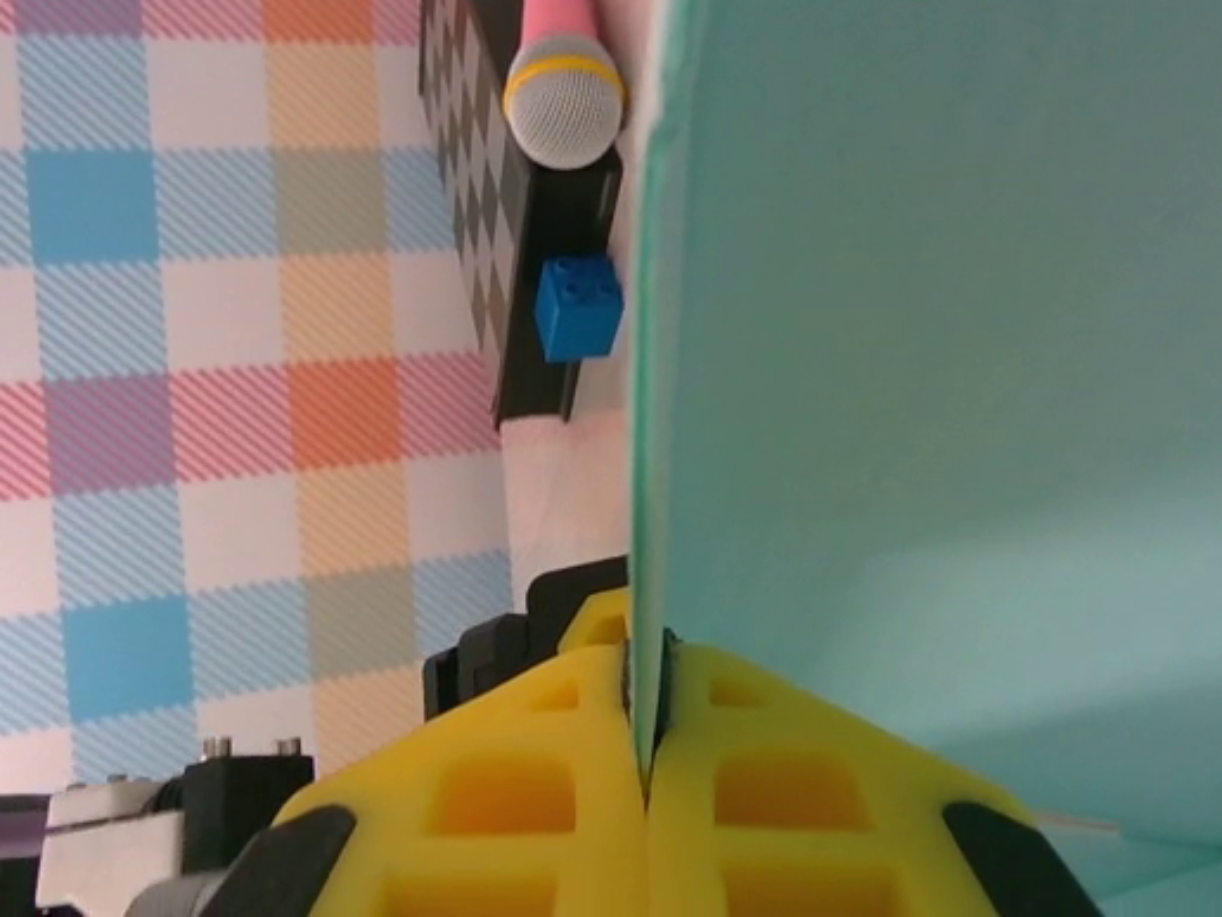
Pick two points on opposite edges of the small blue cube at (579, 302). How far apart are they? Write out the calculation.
Real size ≈ 4.8 cm
Edges: (579, 259), (579, 358)
Size in the image = 358 - 259 = 99 px
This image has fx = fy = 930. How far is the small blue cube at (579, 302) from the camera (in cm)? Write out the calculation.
Depth = focal length × real size / size in the image = 930 × 4.8 / 99 = 45.1 cm
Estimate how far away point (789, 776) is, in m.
0.07
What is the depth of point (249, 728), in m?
0.74
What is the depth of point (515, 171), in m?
0.44
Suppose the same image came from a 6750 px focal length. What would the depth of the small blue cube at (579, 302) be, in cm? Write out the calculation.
Depth = focal length × real size / size in the image = 6750 × 4.8 / 99 = 327.3 cm
